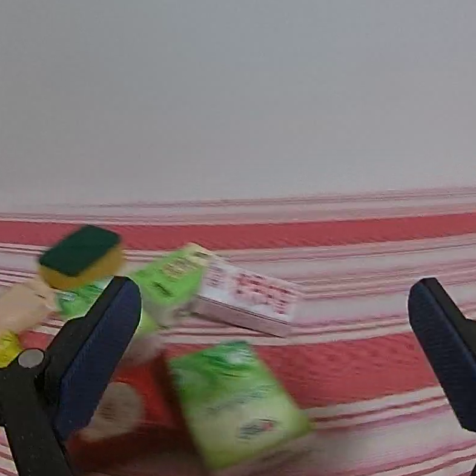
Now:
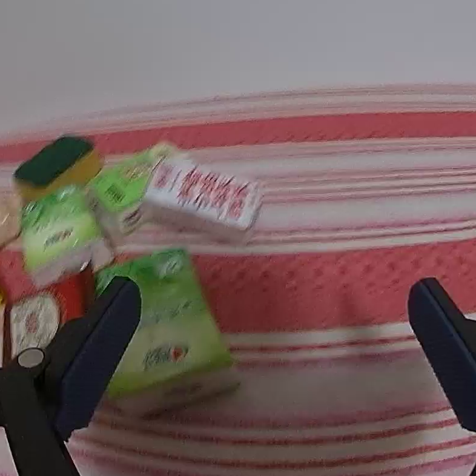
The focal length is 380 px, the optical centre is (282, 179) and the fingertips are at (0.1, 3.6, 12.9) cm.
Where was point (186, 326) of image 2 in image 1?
[269, 405]
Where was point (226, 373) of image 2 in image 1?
[305, 441]
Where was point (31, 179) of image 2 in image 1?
[61, 267]
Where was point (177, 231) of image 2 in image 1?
[224, 324]
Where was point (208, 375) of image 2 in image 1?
[294, 443]
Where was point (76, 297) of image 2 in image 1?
[151, 386]
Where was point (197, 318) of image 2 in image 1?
[277, 398]
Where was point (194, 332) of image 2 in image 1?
[278, 410]
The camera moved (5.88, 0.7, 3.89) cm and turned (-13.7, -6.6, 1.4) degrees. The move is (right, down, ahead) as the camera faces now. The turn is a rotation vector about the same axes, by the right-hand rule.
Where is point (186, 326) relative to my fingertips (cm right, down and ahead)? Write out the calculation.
Same point in image 1: (269, 405)
Lens distortion: large, but it mostly cancels out here
With the camera's turn undone = (269, 405) rotated by (13.7, 6.6, -1.4) degrees = (316, 296)
Shift in x = 316 − 186 = 130 px
Pixels from centre = 316 − 282 = 34 px
Depth = (focal length × move right − pixels from centre × move ahead) / shift = (380 × 5.88 − 34 × 3.89) / 130 = (2234.4 − 132.26) / 130 = 2102.14 / 130 = 16.2 cm
Right of the camera ≈ -4.4 cm
Down from the camera ≈ 6.8 cm
From the fingertips = (right, down, depth) − fingertips = (-4.4, 6.8, 16.2) − (0.1, 3.6, 12.9) = (-4.5, 3.2, 3.3) cm
If I closed now, would that point be between the fingertips? no
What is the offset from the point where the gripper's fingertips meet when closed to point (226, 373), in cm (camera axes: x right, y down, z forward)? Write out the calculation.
Same point in image 1: (305, 441)
Lens distortion: too large to triangulate
Depth by eye ≈ 15.1 cm
Right of the camera ≈ -2.5 cm
Down from the camera ≈ 8.6 cm
From the fingertips = (right, down, depth) − fingertips = (-2.5, 8.6, 15.1) − (0.1, 3.6, 12.9) = (-2.6, 5.0, 2.2) cm
If I closed now, would that point be between the fingertips? no
